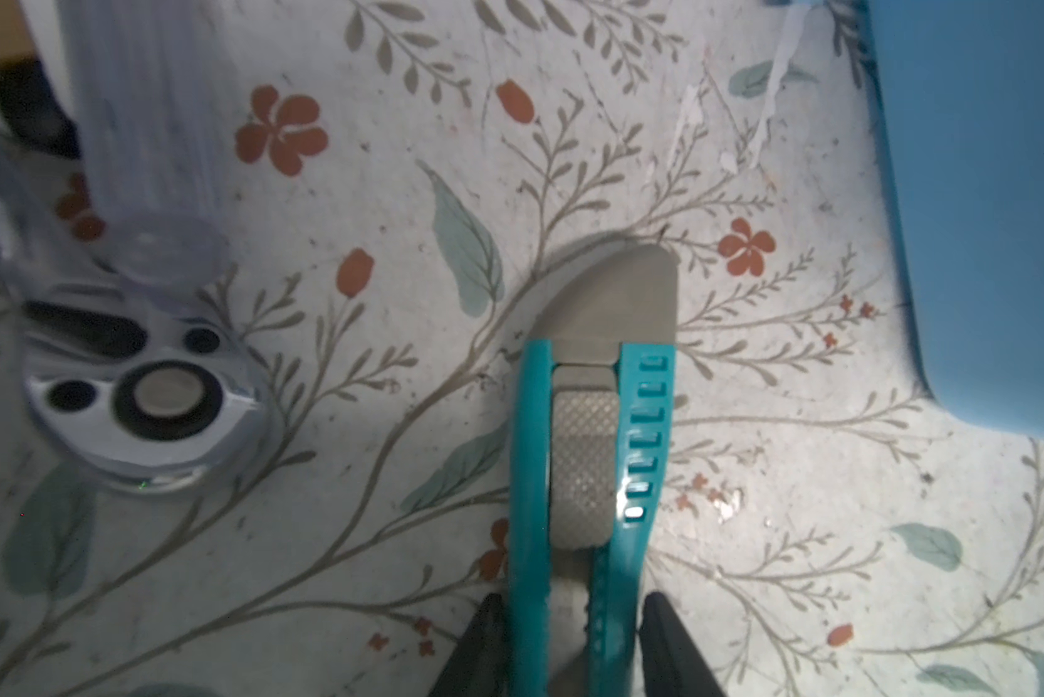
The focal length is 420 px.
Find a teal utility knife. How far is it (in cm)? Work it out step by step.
Pixel: (595, 374)
Edges: (511, 492), (657, 505)
Size in pixels = sqrt((657 - 511)**2 + (505 - 492)**2) = 147 px
Real size ~ 3.0 cm
Distance from the camera = focal length * real size / size in pixels = 420 * 3.0 / 147 = 8.6 cm
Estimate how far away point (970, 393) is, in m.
0.10
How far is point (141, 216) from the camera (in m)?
0.07
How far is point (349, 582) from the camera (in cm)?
9.2
